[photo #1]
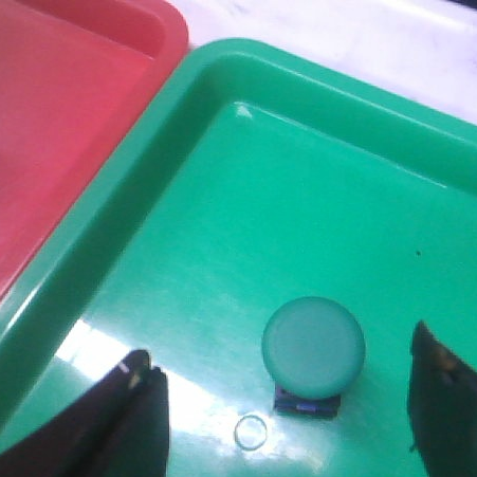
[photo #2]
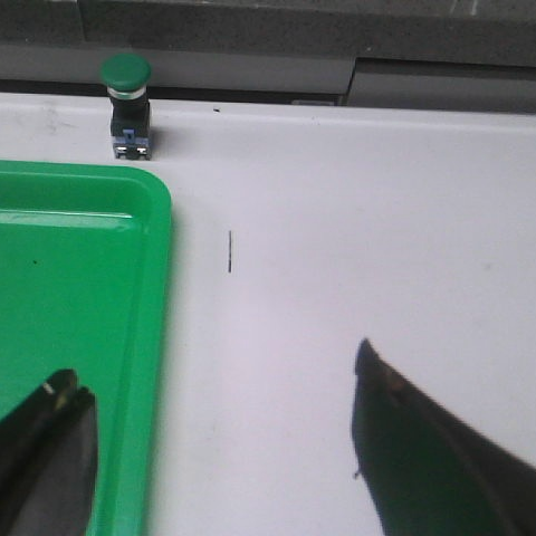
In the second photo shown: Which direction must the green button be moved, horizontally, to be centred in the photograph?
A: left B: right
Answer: B: right
